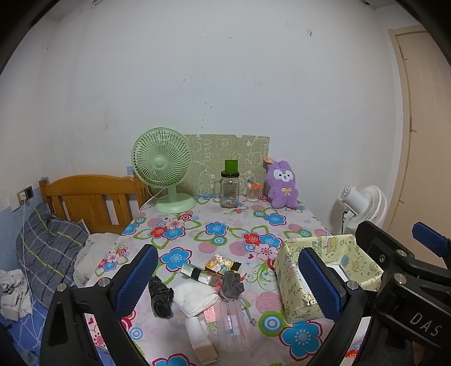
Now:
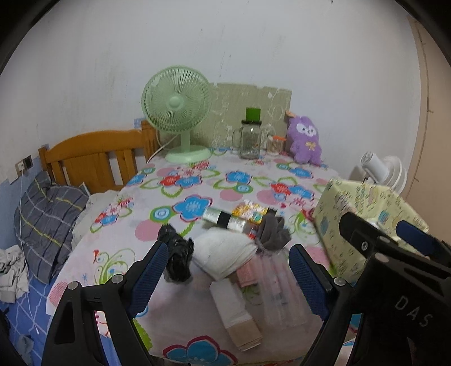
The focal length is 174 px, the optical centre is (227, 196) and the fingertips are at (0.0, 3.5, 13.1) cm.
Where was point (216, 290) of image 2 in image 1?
[188, 324]
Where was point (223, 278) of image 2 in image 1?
[193, 316]
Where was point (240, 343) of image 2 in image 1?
[201, 359]
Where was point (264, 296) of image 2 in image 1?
[220, 330]
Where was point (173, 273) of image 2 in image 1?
[158, 312]
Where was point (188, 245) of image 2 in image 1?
[169, 292]
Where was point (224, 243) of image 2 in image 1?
[194, 292]
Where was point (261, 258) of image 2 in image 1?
[221, 304]
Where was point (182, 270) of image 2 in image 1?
[165, 310]
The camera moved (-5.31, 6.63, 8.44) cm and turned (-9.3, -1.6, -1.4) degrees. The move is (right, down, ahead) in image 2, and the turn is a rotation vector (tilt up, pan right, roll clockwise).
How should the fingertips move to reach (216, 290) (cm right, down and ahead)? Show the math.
Same point in image 1: (188, 324)
Lens distortion: too large to triangulate
Depth by eye ≈ 19.8 cm
Right of the camera ≈ -1.4 cm
Down from the camera ≈ 11.9 cm
From the fingertips = (right, down, depth) - fingertips = (-1.4, 11.9, 19.8) - (0.0, 3.5, 13.1) = (-1.4, 8.4, 6.7) cm
Would the fingertips close on that exact spot? no
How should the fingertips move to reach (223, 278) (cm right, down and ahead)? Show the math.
Same point in image 1: (193, 316)
Lens distortion: too large to triangulate
Depth by eye ≈ 20.0 cm
Right of the camera ≈ -0.4 cm
Down from the camera ≈ 10.1 cm
From the fingertips = (right, down, depth) - fingertips = (-0.4, 10.1, 20.0) - (0.0, 3.5, 13.1) = (-0.4, 6.6, 6.9) cm
Would the fingertips close on that exact spot? no
